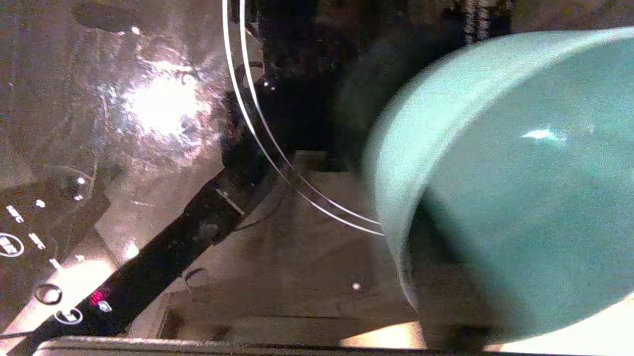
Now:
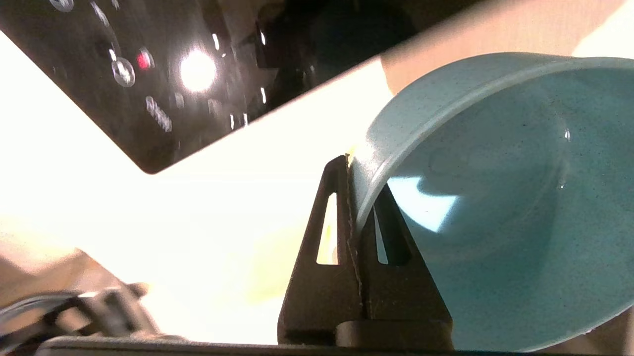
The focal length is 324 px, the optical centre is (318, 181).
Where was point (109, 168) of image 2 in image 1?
out of view
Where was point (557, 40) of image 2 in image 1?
[544, 337]
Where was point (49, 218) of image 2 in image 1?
out of view
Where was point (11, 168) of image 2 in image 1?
out of view
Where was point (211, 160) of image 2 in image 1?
out of view
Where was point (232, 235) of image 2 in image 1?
out of view
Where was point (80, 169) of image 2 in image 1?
out of view
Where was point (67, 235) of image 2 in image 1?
out of view
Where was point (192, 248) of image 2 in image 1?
out of view
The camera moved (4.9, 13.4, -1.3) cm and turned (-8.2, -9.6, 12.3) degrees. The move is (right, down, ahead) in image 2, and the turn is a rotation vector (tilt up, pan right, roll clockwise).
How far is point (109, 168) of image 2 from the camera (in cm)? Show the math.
In image 1: out of view, so can't triangulate
Depth by eye ≈ 24.3 cm
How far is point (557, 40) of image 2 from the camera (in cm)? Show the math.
In image 1: (544, 337)
Lens distortion: small
Without the rotation = (544, 337) rotated by (8.2, 9.6, -12.3) degrees = (649, 241)
Parallax in y = 241 - 40 = 201 px
Pixels from centre = 241 - 181 = 60 px
Depth = (focal length · move down - pixels from centre · move ahead) / parallax = (324 · 13.4 - 60 · (-1.3)) / 201 = (4341.6 - (-78)) / 201 = 4419.6 / 201 = 22.0 cm
